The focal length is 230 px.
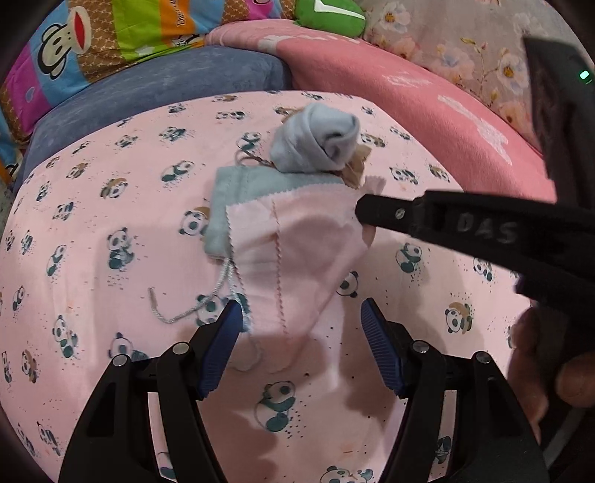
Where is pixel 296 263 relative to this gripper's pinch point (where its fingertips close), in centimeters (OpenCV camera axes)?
(-0.3, -2.3, 0.2)

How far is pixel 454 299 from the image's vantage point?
0.521 ft

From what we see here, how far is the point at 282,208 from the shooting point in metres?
0.130

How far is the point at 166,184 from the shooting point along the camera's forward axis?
168 millimetres

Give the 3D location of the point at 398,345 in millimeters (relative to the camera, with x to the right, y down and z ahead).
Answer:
(36, 38, 75)

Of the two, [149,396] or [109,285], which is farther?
[109,285]

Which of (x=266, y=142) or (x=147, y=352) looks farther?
(x=266, y=142)

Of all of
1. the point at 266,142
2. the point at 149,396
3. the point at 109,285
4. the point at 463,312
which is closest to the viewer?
the point at 149,396

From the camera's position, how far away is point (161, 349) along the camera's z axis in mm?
106

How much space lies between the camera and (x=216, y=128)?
21.9cm

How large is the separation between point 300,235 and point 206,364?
3.30 inches

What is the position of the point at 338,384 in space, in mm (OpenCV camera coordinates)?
(21, 83, 116)

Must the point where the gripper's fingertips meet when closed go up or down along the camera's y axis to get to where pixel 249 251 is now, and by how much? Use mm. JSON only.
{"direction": "up", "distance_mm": 30}

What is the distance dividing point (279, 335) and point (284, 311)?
0.014 meters

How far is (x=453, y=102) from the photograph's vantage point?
0.397 meters

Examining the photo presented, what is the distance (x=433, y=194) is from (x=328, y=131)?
0.088m

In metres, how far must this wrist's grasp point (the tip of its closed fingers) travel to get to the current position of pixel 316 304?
0.010

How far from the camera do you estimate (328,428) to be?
0.100 metres

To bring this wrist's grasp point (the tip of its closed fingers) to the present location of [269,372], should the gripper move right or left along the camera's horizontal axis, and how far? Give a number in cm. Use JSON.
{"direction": "left", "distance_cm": 1.9}

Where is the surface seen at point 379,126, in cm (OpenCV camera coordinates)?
(11.3, -17.1, 29.1)

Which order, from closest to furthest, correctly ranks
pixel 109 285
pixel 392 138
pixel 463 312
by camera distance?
pixel 109 285 → pixel 463 312 → pixel 392 138

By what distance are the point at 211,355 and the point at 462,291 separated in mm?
198

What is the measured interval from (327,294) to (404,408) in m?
0.097

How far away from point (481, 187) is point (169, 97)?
2.068 ft

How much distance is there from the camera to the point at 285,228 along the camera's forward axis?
126 mm

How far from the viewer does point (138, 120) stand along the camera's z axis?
0.720ft
